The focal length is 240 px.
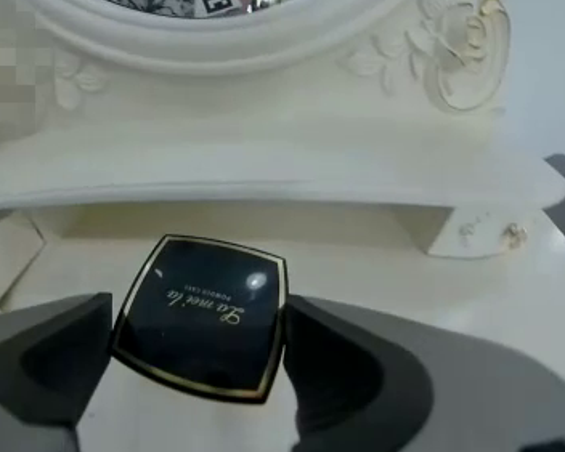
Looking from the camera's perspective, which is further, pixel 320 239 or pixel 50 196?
pixel 320 239

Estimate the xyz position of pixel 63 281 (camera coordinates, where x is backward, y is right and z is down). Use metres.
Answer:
(-0.167, -0.195, 0.064)

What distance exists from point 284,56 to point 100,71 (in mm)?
180

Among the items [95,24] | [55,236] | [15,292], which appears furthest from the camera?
[55,236]

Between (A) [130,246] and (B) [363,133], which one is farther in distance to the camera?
(B) [363,133]

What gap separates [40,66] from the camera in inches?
5.07

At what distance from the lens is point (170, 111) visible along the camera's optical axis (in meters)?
0.206

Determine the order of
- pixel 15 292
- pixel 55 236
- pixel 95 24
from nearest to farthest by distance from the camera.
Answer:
1. pixel 95 24
2. pixel 15 292
3. pixel 55 236

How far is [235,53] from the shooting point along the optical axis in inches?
6.70

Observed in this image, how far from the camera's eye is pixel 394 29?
0.613 feet

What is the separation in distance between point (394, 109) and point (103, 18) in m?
0.300

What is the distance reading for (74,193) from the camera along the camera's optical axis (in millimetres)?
129

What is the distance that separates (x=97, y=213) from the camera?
0.221m

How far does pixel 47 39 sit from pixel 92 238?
0.220 m

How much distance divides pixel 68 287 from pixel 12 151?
186 millimetres

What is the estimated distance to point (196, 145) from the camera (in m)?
0.188

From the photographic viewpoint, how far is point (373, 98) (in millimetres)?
237

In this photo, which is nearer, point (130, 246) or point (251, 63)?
point (251, 63)

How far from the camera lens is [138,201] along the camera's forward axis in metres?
0.145

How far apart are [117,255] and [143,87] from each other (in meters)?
0.172

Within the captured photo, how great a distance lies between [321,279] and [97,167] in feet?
0.699

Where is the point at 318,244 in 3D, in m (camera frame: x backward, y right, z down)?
(-0.245, 0.034, 0.018)

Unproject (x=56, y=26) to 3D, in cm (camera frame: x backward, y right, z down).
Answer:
(-10.4, -18.7, -17.7)
